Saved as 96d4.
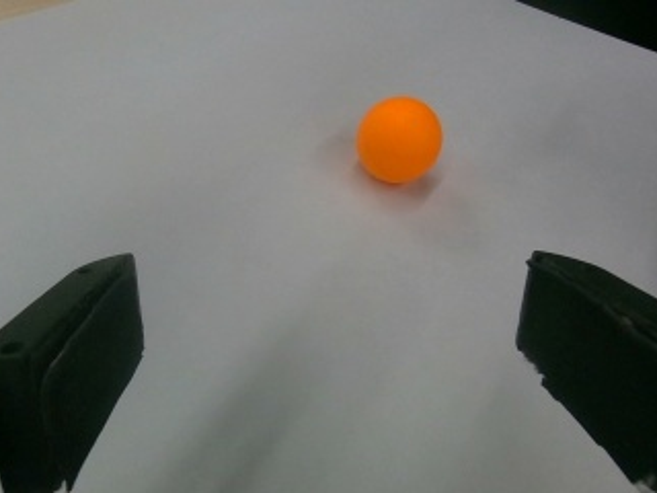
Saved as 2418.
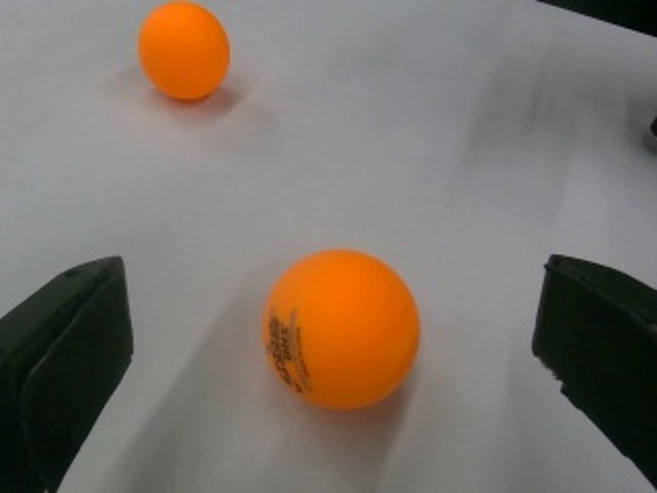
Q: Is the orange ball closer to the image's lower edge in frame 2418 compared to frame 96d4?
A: yes
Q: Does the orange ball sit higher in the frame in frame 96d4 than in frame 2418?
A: yes
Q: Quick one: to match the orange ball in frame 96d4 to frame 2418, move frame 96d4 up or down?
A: down
